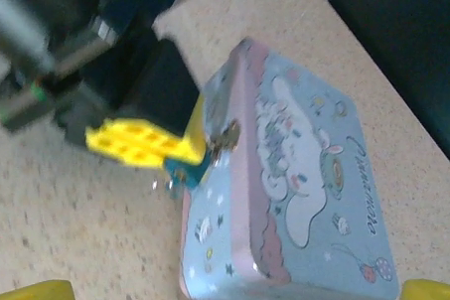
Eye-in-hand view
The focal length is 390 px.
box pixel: 298,201
